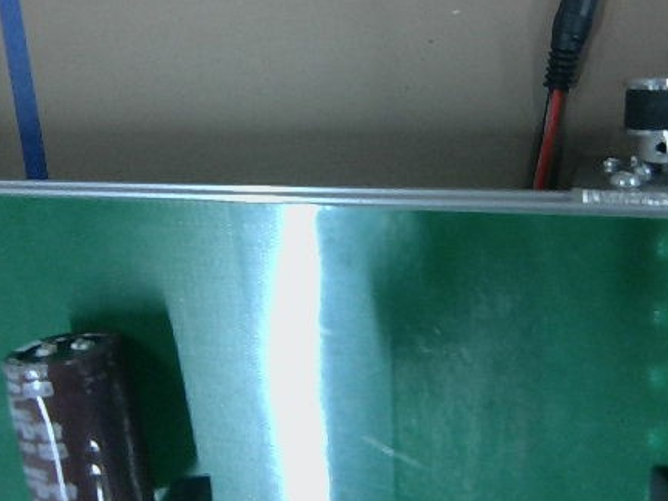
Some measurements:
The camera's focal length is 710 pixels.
Determine the distance from the spot at pixel x=633, y=200 to the spot at pixel x=206, y=98.
a: 91 mm b: 53 mm c: 156 mm d: 31 mm
-> c
Could you check which is nearer to the camera, the spot at pixel x=557, y=129 or the spot at pixel x=605, y=327?
a: the spot at pixel x=605, y=327 b: the spot at pixel x=557, y=129
-> a
What is the distance between the spot at pixel x=582, y=22 and the spot at pixel x=605, y=327, measured point to point?
a: 93 mm b: 163 mm
-> a
i need the depth for the spot at pixel x=633, y=200
a: 93 mm b: 154 mm
-> b
Say which is more distant from the camera: the spot at pixel x=206, y=98 or the spot at pixel x=582, y=22.
a: the spot at pixel x=582, y=22 b: the spot at pixel x=206, y=98
-> b
At what distance from the camera does the spot at pixel x=464, y=344 appear?
a: 85 mm b: 359 mm c: 175 mm d: 42 mm
-> c
dist the spot at pixel x=557, y=129 to the spot at pixel x=464, y=344?
a: 164 mm b: 80 mm
-> b
